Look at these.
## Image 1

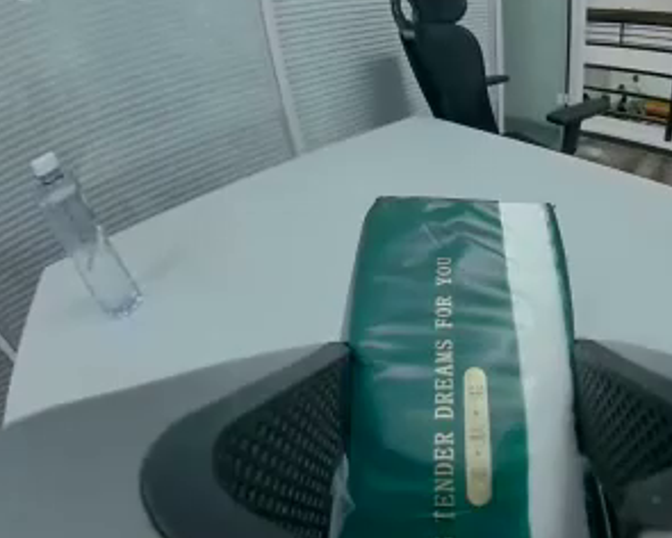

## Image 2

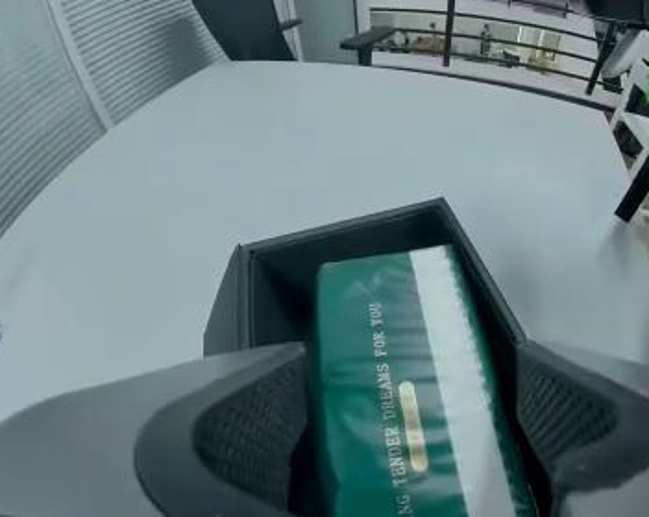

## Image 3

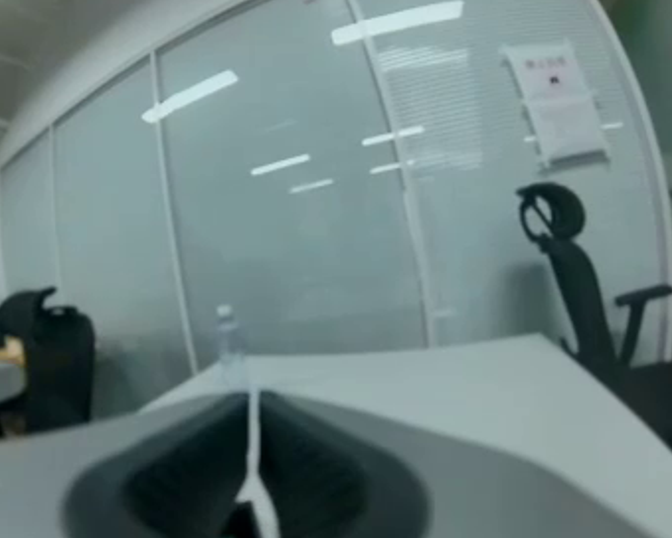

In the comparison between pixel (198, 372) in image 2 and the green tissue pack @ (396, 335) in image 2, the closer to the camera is pixel (198, 372) in image 2.
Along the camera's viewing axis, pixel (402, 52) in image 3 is 104.3 cm out.
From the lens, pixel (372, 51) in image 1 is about 103.0 cm away.
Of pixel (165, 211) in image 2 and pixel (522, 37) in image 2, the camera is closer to pixel (165, 211) in image 2.
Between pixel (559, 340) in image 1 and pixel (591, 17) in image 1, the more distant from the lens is pixel (591, 17) in image 1.
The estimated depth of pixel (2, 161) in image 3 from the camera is 150.0 cm.
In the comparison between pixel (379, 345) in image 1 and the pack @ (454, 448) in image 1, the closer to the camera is the pack @ (454, 448) in image 1.
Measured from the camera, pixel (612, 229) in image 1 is 36.5 cm away.
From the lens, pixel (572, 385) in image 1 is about 7.6 cm away.
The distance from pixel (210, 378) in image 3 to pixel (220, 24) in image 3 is 162.5 cm.
